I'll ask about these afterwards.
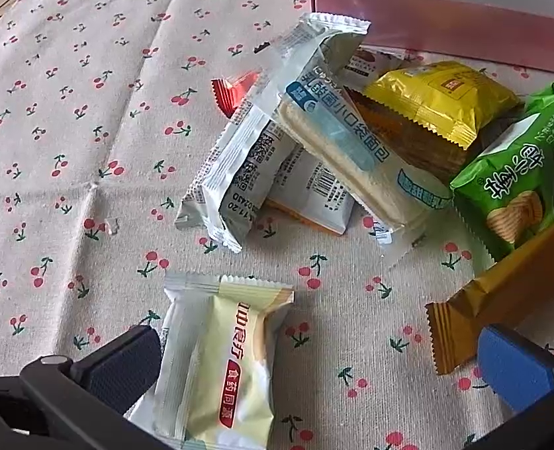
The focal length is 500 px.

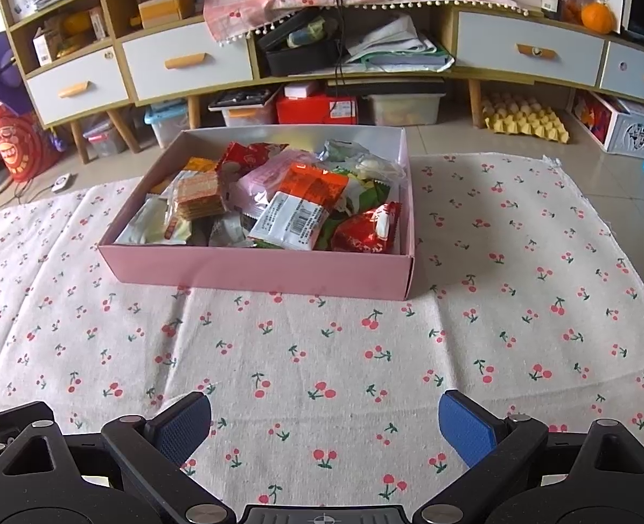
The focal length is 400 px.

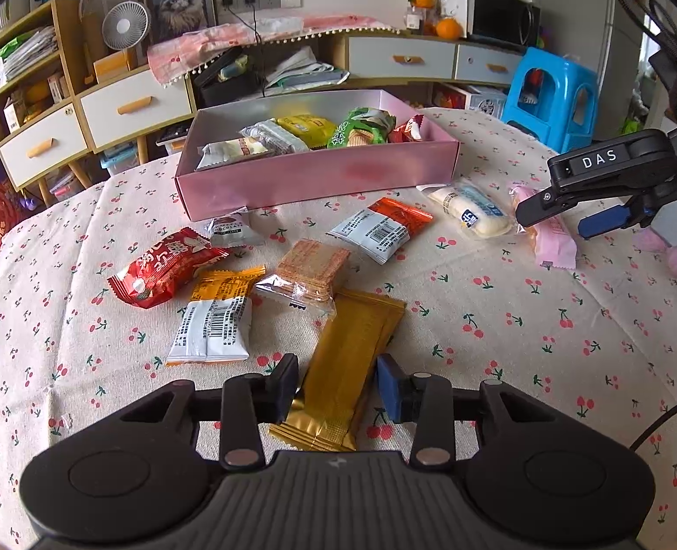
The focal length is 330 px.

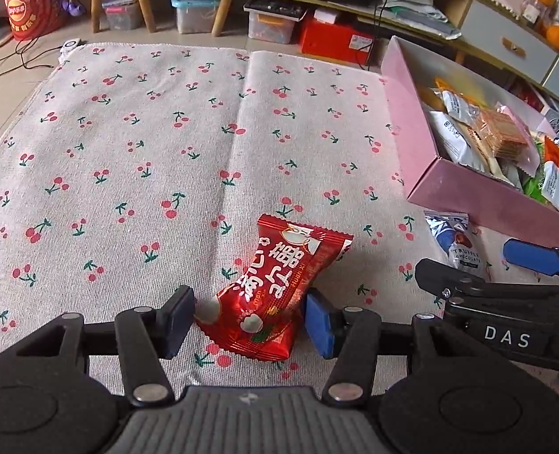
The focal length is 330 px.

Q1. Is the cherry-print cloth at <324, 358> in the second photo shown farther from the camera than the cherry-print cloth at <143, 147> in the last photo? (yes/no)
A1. yes

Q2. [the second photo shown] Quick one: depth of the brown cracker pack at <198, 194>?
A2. around 298 mm

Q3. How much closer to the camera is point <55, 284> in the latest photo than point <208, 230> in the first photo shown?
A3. 101 mm

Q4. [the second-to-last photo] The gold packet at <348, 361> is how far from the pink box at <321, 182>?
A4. around 158 mm

